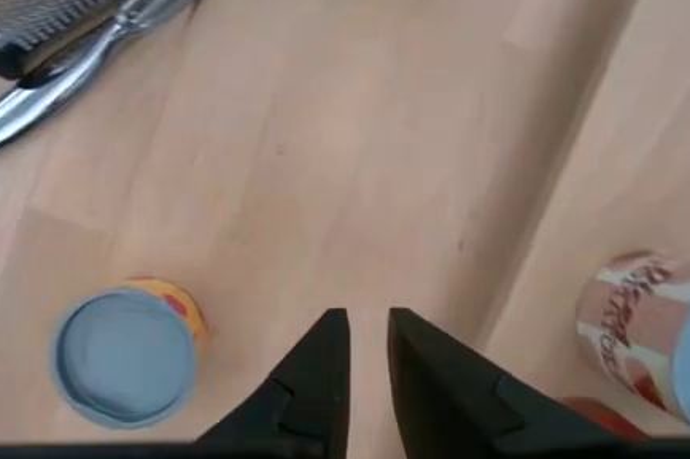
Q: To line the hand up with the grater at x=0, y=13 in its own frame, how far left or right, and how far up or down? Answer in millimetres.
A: Left: 133 mm, then up: 72 mm.
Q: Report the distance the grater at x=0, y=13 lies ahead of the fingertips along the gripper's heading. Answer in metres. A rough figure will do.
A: 0.12 m.
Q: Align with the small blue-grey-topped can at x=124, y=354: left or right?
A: Left.
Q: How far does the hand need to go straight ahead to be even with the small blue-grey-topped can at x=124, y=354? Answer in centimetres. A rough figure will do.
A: 11 cm.
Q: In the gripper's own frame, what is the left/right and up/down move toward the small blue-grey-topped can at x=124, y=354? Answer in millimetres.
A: Left: 99 mm, then down: 71 mm.
